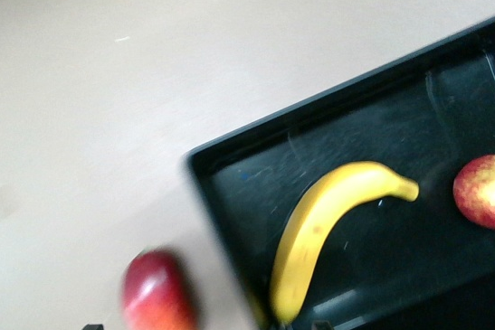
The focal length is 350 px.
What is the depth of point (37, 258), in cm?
37.7
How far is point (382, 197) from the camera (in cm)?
36.2
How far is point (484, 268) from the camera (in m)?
0.36
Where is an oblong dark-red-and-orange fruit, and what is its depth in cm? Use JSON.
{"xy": [158, 313], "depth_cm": 32.1}
